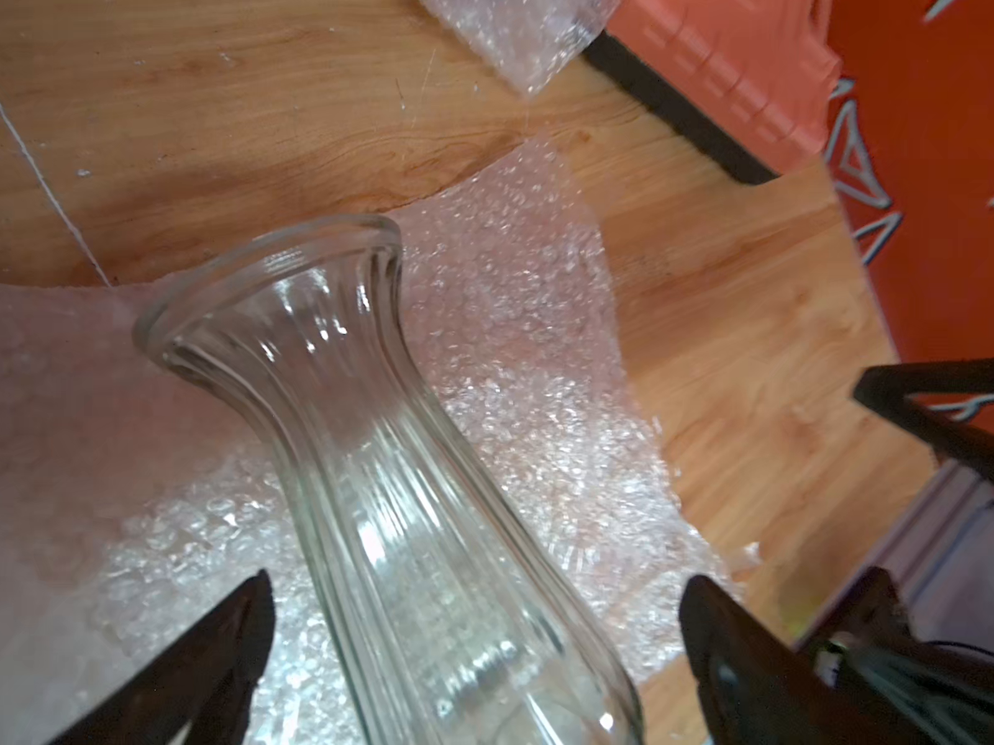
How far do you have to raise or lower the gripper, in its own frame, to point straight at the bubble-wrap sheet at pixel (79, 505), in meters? The gripper should go 0.034m down.
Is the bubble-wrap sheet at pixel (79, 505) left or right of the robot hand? Looks like left.
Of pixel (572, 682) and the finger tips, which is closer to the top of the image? The finger tips are closer to the top edge than pixel (572, 682).
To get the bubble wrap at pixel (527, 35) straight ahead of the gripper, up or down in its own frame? Shift up.
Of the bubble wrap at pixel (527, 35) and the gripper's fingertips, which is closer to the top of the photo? The bubble wrap at pixel (527, 35) is nearer the top of the photo than the gripper's fingertips.
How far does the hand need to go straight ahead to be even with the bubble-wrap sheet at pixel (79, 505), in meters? About 0.061m.
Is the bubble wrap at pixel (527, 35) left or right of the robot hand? Looks like right.
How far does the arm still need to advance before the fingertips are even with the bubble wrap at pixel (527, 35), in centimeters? 20.7cm along the approach axis.
